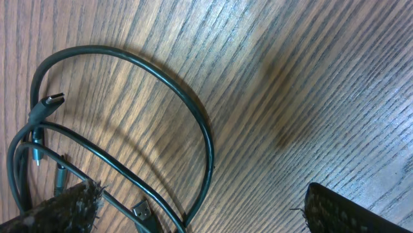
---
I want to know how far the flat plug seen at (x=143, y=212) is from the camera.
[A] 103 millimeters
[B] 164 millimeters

[B]

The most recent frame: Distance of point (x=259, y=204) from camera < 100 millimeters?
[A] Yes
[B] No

[B]

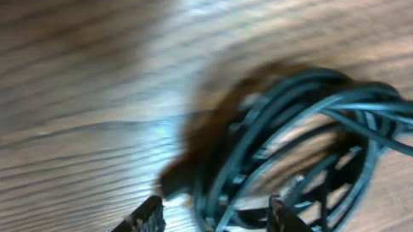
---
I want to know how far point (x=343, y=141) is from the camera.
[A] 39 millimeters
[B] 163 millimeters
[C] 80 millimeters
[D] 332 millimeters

[B]

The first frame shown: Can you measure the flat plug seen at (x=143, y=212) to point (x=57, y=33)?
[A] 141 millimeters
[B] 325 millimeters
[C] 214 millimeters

[A]

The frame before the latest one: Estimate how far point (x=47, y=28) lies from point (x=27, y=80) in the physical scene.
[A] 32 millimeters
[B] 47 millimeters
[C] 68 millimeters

[B]

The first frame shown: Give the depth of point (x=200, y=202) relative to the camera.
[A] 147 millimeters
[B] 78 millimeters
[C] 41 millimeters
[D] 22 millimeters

[A]

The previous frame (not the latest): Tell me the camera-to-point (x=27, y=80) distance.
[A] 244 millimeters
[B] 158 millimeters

[B]

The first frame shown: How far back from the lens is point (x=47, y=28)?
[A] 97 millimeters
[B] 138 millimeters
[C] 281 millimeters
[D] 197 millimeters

[B]

